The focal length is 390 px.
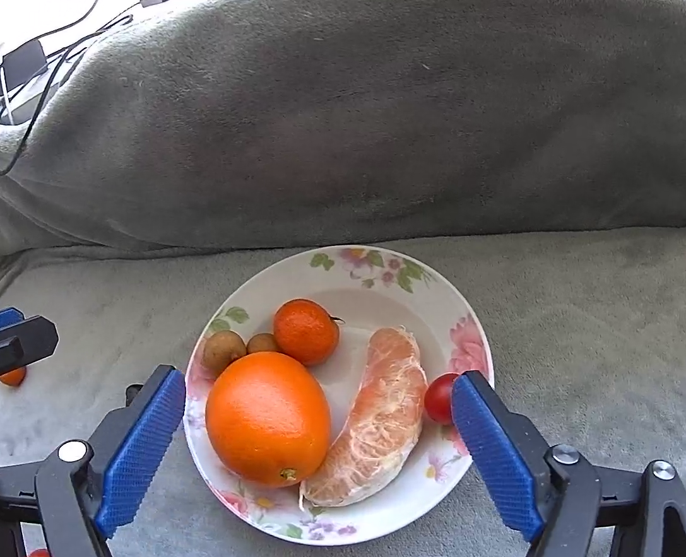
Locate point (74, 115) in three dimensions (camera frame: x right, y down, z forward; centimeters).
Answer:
(-17.0, -10.4, 19.0)

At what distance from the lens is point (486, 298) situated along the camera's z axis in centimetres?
24.7

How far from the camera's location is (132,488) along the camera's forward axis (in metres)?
0.068

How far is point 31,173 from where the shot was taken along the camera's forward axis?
0.741 ft

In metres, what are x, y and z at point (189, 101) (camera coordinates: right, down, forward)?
(-0.085, -0.099, 0.189)

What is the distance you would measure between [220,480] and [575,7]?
1.005 feet

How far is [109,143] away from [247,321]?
0.153m

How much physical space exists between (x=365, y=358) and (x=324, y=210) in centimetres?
11.0

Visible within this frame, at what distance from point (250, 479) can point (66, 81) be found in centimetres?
26.7

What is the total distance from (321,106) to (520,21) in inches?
4.61

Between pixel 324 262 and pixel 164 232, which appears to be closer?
pixel 324 262

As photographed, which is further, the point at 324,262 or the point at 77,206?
the point at 77,206

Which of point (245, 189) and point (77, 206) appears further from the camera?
point (77, 206)

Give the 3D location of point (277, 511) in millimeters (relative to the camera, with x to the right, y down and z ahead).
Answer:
(-32, 124, 177)

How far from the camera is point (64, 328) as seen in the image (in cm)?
31.6

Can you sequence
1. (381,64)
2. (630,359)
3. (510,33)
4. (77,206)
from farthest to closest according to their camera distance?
(77,206) → (630,359) → (381,64) → (510,33)

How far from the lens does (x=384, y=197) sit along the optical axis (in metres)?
0.260

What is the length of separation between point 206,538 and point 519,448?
0.687 ft

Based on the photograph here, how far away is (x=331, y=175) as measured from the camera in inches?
9.68

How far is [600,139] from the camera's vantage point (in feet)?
0.608

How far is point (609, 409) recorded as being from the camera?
0.184m

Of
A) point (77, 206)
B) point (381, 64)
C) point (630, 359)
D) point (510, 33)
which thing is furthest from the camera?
point (77, 206)

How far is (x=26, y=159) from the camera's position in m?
0.205
